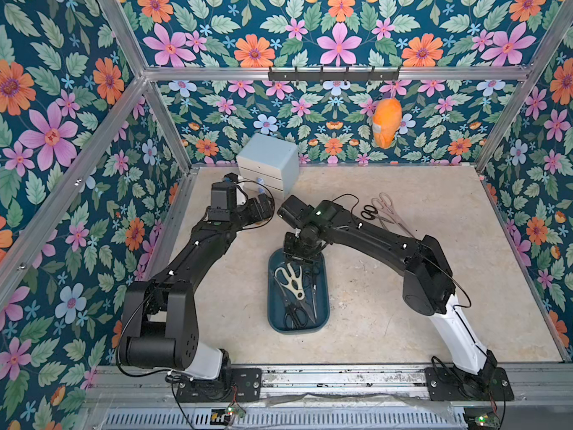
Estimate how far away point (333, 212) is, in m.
0.664
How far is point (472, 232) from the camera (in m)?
1.040
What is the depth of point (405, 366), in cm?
78.3
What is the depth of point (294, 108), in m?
1.071
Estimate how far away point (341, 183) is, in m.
1.174
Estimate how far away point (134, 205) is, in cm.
95.4
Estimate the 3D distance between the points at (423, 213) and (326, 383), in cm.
62.7
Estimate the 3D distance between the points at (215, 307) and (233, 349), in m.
0.129
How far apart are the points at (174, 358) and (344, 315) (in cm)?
52.1
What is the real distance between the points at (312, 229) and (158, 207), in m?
0.712
